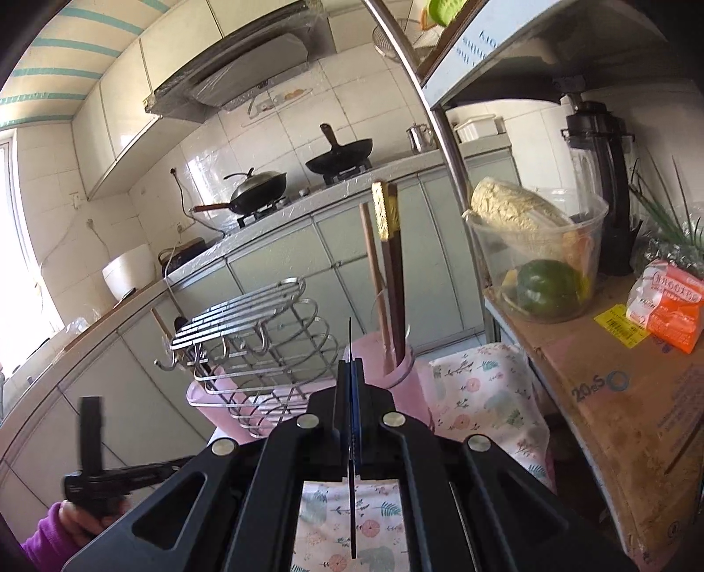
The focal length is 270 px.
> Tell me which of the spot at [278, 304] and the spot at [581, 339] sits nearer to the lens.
The spot at [278, 304].
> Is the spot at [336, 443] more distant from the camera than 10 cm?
Nope.
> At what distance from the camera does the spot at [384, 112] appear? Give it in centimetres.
123.4 cm.
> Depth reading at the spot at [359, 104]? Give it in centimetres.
122.4 cm.
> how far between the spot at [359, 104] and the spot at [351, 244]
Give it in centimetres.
87.0 cm.
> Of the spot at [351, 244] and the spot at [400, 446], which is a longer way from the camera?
The spot at [351, 244].
